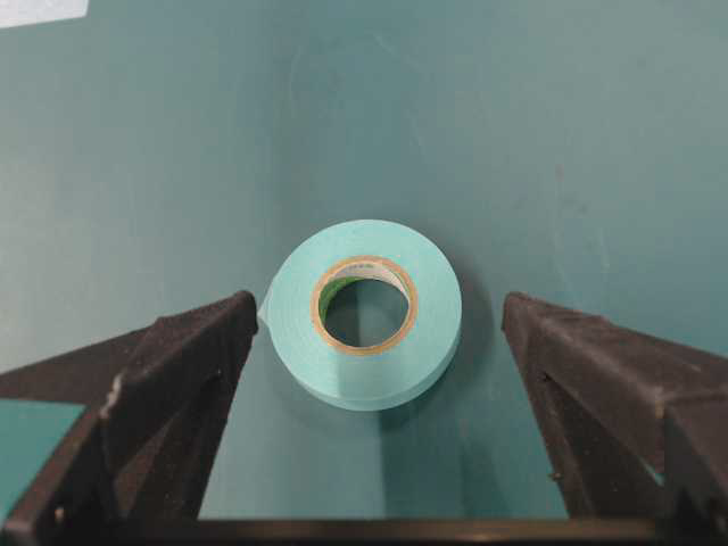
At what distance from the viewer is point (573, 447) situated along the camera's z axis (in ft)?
0.405

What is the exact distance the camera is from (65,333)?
8.66 inches

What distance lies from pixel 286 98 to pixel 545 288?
107 mm

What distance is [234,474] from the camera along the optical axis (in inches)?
7.76

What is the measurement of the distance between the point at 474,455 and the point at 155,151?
0.463 feet

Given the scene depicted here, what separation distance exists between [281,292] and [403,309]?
0.115 ft

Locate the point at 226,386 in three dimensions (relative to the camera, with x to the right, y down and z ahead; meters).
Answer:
(-0.025, 0.019, 0.137)

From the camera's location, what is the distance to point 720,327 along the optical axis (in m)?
0.198

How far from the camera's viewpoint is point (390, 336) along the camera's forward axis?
0.683ft

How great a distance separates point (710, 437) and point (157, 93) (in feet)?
0.722

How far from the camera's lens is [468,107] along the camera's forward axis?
0.776ft

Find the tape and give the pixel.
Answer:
(364, 313)

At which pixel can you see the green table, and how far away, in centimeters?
(512, 114), 23.4 centimeters

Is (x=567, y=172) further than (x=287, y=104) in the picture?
No

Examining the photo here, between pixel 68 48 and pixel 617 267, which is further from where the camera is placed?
pixel 68 48

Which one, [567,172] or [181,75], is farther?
[181,75]

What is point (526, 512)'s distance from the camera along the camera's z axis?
185 millimetres

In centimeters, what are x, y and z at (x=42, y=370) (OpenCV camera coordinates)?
(-4.3, 1.2, 10.0)

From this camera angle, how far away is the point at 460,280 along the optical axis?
0.698 feet
